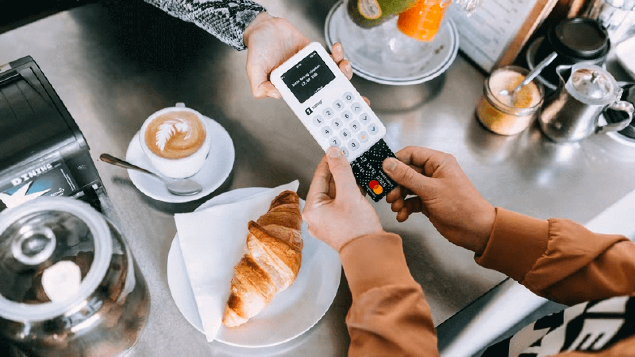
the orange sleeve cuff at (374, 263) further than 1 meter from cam no
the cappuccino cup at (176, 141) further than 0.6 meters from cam yes
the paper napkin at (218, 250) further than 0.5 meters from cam yes
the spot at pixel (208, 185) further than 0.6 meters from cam yes
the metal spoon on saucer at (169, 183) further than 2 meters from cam no
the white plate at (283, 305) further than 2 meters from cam no
